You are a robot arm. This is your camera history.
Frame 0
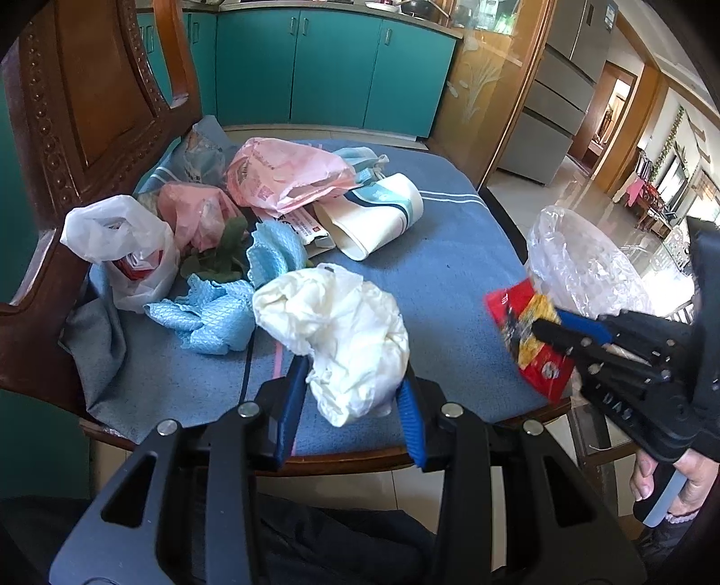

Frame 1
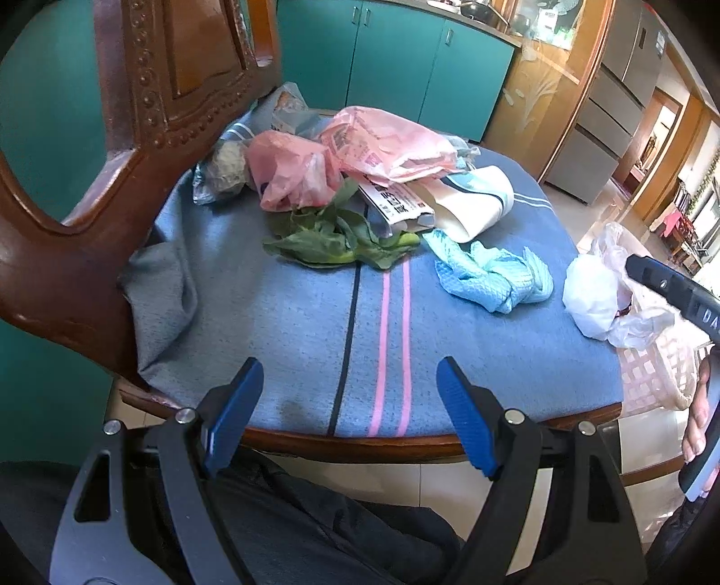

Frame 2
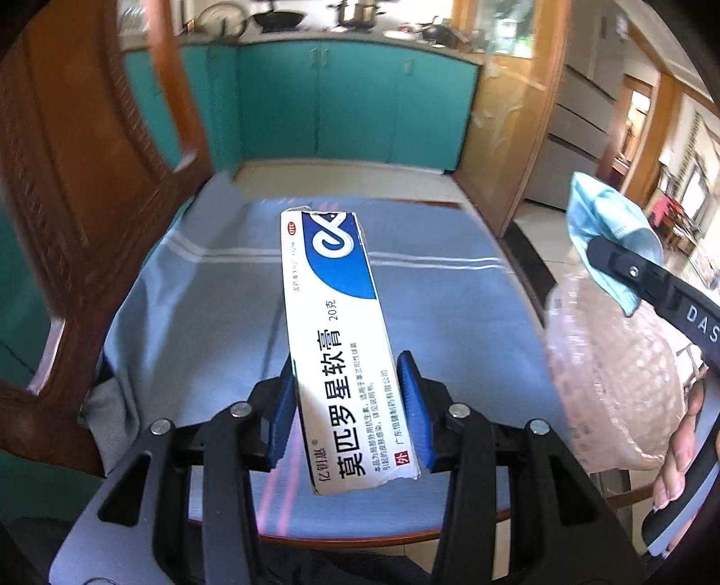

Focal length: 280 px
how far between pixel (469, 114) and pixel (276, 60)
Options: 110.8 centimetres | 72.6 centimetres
110.8 centimetres
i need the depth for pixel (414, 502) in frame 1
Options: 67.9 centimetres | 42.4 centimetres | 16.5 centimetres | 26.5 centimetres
42.4 centimetres
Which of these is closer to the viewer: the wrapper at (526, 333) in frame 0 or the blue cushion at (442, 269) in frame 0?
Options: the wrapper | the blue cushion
the wrapper
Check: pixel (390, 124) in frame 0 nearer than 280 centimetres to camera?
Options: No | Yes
Yes
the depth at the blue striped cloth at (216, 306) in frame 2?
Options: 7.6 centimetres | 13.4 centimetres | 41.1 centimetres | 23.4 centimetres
23.4 centimetres
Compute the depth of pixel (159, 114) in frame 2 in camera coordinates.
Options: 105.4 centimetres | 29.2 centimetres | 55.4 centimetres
55.4 centimetres
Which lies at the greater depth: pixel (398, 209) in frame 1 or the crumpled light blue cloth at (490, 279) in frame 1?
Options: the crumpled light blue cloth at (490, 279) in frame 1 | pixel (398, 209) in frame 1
pixel (398, 209) in frame 1
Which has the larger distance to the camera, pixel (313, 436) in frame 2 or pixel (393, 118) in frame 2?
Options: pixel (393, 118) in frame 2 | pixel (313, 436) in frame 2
pixel (393, 118) in frame 2
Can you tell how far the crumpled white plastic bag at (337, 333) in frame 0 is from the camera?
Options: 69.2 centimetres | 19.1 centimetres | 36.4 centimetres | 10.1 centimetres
10.1 centimetres
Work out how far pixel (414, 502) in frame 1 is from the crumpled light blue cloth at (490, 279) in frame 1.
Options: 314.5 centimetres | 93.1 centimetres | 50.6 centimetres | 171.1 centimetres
50.6 centimetres
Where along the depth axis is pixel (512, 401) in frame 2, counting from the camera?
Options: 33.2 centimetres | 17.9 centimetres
17.9 centimetres
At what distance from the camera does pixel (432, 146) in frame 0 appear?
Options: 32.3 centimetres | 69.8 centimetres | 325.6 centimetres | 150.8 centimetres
150.8 centimetres
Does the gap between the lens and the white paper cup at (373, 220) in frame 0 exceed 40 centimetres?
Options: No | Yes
No
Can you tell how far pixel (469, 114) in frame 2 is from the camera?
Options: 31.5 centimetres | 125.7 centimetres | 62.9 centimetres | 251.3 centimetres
125.7 centimetres
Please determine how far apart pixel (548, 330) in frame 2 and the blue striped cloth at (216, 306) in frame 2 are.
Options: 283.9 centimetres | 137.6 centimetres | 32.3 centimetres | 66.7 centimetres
32.3 centimetres
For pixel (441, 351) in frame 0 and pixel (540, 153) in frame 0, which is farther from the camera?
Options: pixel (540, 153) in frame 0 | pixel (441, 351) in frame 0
pixel (540, 153) in frame 0
